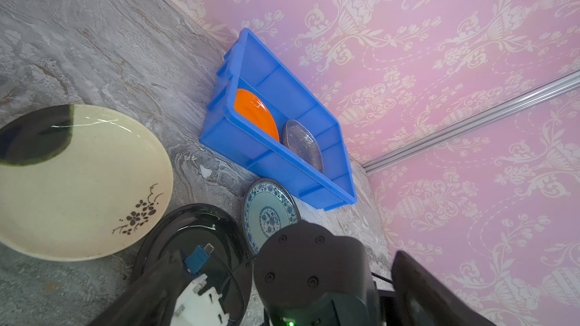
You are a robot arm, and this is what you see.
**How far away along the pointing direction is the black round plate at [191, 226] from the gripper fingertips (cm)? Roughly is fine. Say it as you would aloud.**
fourteen centimetres

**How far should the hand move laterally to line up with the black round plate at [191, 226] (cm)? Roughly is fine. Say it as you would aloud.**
left by twelve centimetres

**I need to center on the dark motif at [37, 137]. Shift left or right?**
left

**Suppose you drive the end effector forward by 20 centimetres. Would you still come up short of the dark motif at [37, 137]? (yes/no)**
no

